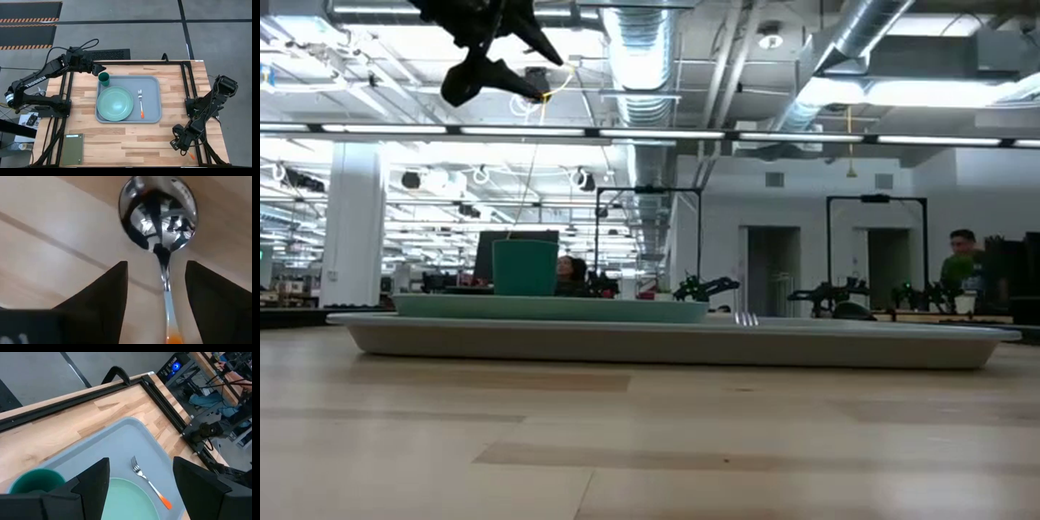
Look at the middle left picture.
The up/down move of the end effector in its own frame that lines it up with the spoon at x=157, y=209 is 34 mm up.
